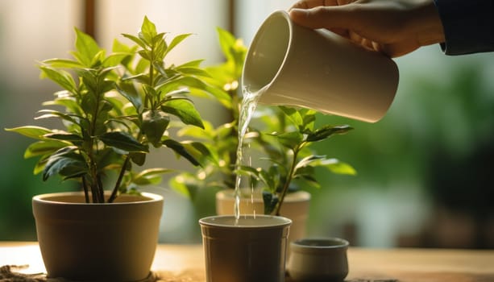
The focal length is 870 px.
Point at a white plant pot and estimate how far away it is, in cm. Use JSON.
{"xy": [257, 207], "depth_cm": 100.1}
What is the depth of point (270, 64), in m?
0.914
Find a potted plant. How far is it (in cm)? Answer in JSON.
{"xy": [259, 146], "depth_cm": 110.7}
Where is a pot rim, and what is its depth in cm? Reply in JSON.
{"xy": [79, 192], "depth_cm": 96.2}
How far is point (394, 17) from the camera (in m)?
0.835
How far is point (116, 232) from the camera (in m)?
0.863
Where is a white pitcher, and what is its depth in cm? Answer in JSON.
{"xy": [317, 72], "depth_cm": 82.6}
